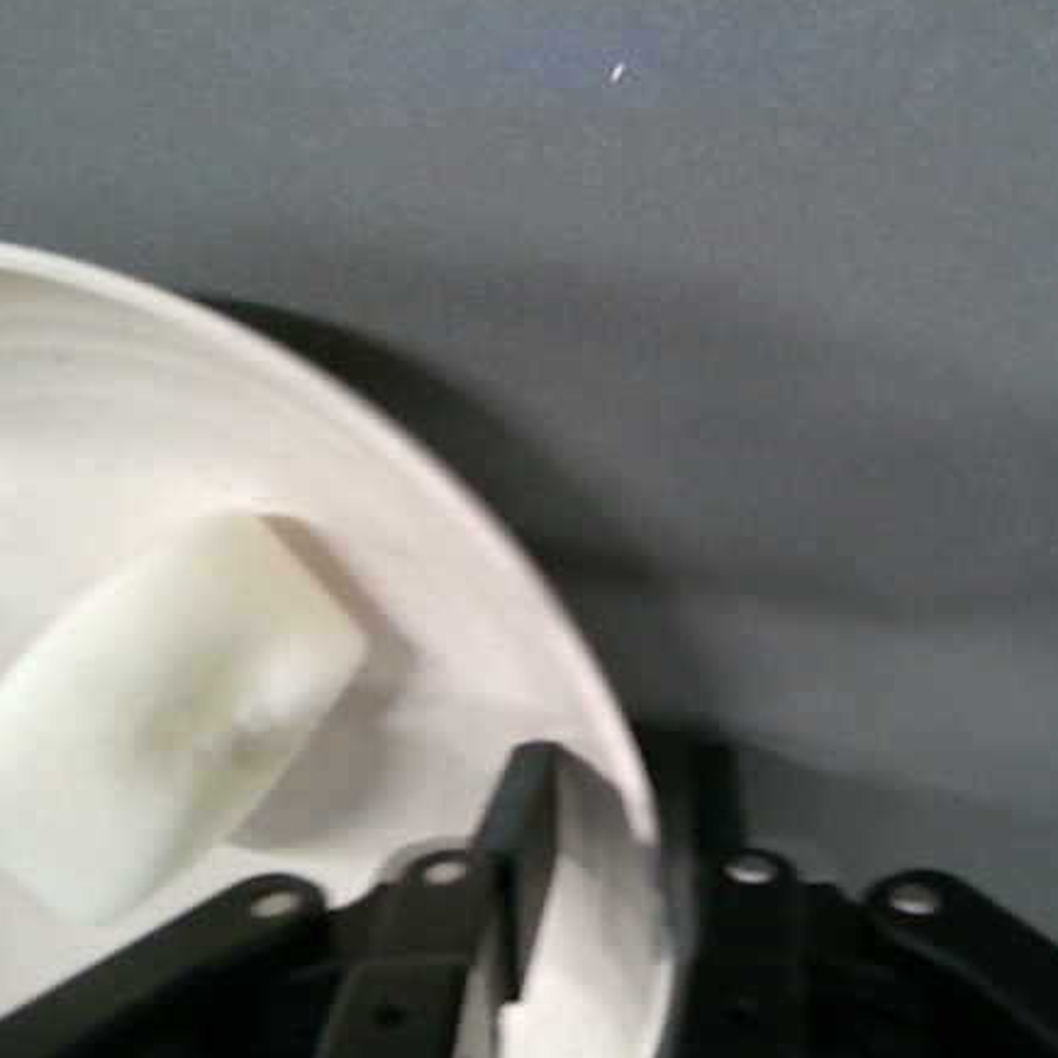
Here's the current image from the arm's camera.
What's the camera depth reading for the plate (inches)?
5.7 inches

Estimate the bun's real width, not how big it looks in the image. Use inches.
1.6 inches

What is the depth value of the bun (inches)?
5.3 inches

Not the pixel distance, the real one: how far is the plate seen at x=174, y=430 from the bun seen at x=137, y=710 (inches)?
1.7 inches

